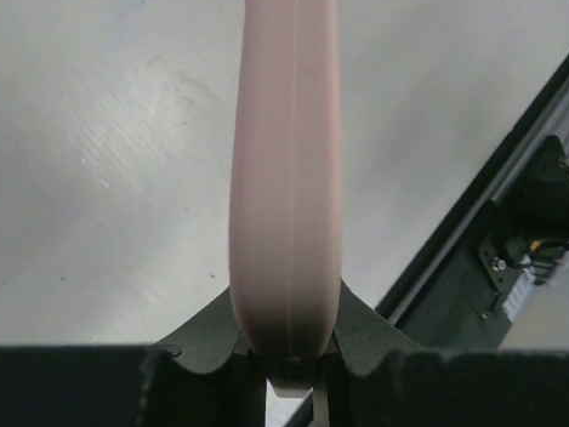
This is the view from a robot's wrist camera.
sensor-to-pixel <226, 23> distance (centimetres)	32.3
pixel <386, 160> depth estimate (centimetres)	41.3
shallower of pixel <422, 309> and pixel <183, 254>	pixel <183, 254>
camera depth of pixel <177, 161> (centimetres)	31.0
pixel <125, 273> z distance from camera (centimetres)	29.5
